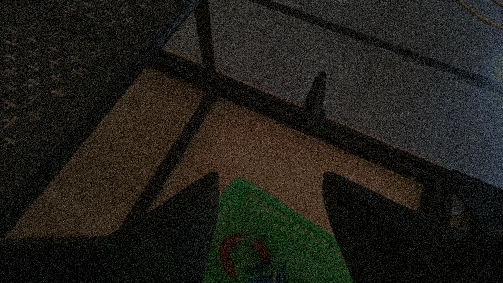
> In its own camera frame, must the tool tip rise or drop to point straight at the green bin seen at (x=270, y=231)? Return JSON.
{"estimate": "down"}
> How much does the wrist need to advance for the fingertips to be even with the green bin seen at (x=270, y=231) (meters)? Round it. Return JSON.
{"estimate_m": 0.11}
